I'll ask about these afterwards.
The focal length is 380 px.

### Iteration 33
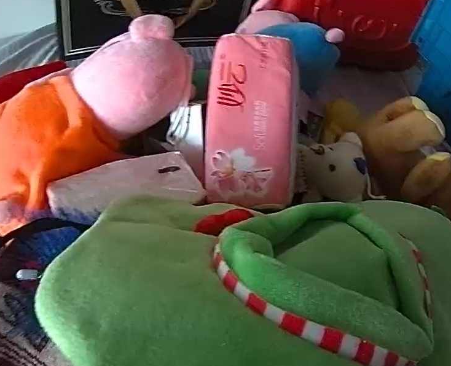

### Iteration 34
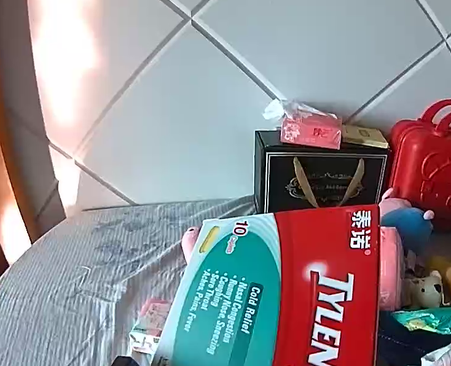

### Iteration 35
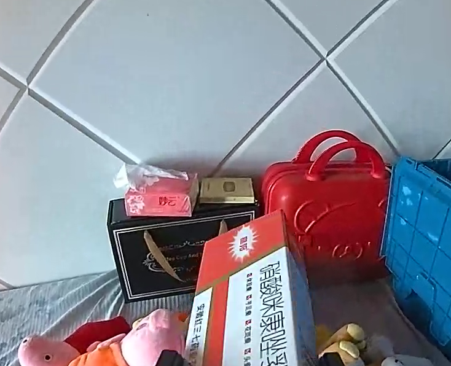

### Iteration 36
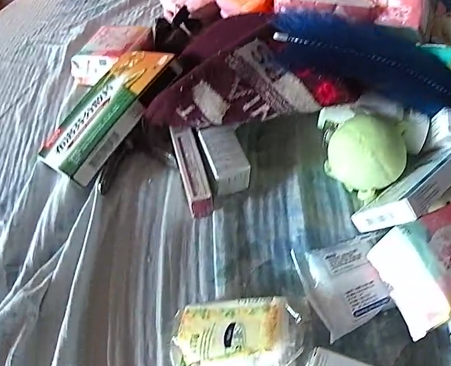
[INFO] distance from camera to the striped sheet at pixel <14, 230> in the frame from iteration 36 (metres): 0.313
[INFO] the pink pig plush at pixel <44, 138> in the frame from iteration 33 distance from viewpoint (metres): 0.219
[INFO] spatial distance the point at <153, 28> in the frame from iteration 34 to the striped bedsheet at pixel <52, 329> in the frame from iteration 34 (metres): 0.623
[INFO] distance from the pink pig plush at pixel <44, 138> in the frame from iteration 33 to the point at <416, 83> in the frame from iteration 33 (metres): 0.608
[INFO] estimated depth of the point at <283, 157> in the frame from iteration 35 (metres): 0.836
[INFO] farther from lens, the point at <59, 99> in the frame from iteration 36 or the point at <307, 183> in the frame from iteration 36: point at <59, 99> in the frame from iteration 36
